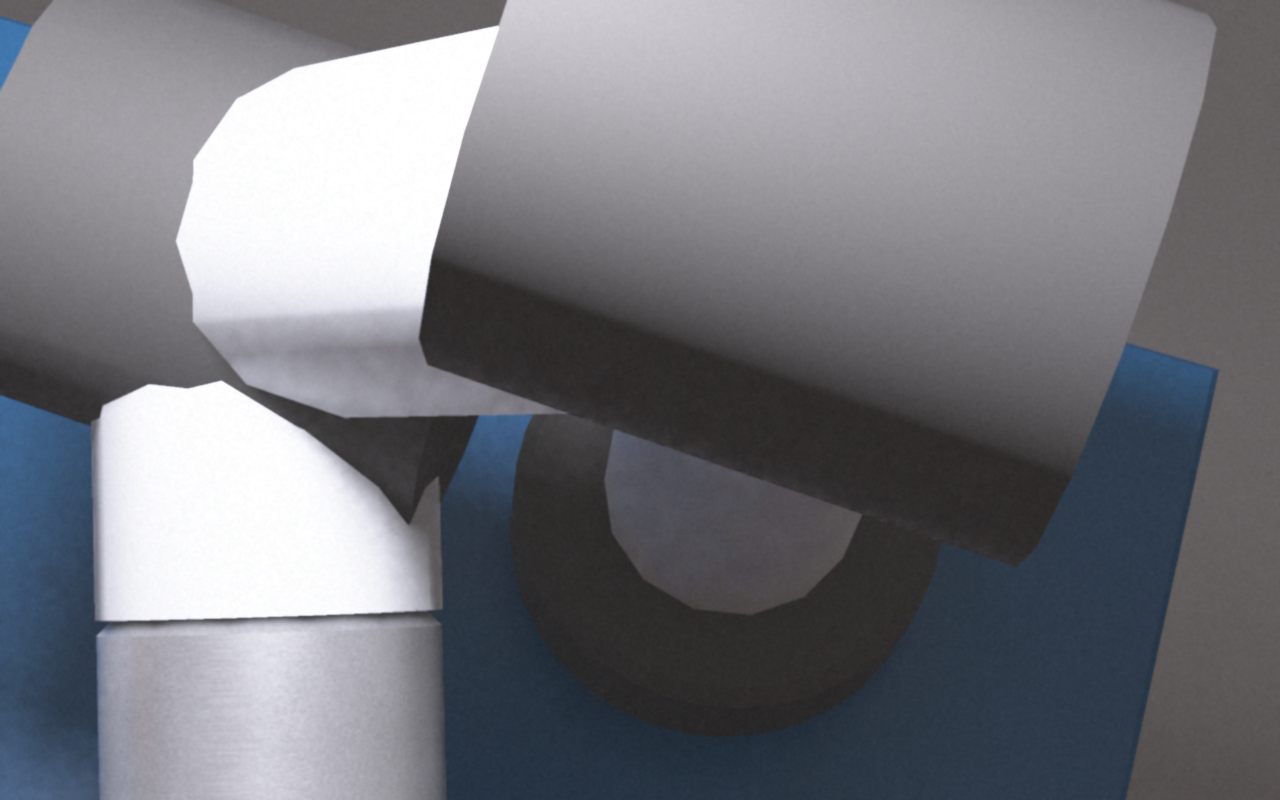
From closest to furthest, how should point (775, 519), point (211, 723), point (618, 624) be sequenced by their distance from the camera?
1. point (211, 723)
2. point (775, 519)
3. point (618, 624)

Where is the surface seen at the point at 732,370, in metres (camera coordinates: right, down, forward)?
(0.013, -0.004, 0.383)

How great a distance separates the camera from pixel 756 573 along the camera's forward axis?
68.0cm

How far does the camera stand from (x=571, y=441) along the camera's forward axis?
0.724m

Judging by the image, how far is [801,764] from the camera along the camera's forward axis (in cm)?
73.2

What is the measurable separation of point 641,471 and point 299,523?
168 mm

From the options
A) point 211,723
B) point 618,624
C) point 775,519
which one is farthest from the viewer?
point 618,624

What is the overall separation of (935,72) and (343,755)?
7.64 inches

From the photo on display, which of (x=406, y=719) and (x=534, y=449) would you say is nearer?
(x=406, y=719)

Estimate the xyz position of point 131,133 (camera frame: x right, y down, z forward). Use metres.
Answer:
(-0.091, -0.048, 0.501)

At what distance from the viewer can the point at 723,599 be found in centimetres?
70.0

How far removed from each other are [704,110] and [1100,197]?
0.054 meters

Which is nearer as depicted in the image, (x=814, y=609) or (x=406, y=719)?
(x=406, y=719)

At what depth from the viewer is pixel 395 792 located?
0.513 meters

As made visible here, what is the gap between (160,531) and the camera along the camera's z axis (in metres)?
0.508

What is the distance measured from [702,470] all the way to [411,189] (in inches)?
7.94

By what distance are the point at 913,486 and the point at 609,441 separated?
33.6cm

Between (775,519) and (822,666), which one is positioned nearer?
(775,519)

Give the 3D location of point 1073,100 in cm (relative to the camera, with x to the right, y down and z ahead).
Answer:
(5.8, -4.0, 37.5)

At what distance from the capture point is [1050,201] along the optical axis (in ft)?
1.214

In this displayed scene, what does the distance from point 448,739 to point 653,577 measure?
72 mm

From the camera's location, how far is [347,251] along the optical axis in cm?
45.6

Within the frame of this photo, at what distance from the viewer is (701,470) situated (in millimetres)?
630
